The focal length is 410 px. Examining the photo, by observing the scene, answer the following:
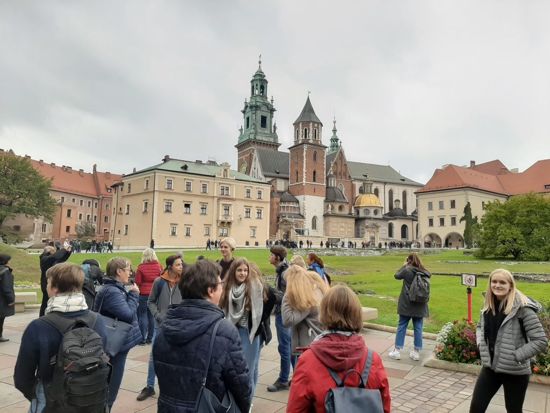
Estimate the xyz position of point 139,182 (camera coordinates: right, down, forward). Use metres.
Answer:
(-18.45, -3.25, 56.28)

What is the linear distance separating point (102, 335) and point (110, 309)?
79 centimetres

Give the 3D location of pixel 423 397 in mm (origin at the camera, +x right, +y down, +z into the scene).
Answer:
(2087, 2683, 5812)

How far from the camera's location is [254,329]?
201 inches

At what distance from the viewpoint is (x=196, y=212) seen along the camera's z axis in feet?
184

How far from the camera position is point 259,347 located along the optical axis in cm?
541

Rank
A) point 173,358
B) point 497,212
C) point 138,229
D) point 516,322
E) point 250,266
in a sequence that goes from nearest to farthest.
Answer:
1. point 173,358
2. point 516,322
3. point 250,266
4. point 497,212
5. point 138,229

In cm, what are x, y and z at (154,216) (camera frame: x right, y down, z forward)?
(-1552, 128, 5322)

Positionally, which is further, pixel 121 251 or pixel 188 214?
pixel 188 214

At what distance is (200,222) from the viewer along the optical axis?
185ft

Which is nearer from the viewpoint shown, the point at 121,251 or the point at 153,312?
the point at 153,312

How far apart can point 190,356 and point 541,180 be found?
81663mm

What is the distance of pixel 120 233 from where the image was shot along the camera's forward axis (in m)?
58.6

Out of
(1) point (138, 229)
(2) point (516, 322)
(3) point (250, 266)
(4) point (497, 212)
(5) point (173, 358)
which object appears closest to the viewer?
(5) point (173, 358)

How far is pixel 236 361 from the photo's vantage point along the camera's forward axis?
298 centimetres

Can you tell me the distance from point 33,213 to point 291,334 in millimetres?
56558

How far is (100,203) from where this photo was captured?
77438 millimetres

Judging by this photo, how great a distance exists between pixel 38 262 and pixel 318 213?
5247 cm

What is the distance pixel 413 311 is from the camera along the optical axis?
7391mm

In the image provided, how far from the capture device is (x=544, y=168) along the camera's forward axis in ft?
234

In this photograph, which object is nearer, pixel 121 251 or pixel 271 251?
pixel 271 251

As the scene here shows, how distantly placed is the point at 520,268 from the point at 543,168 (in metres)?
54.0

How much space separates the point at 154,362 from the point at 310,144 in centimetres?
7181
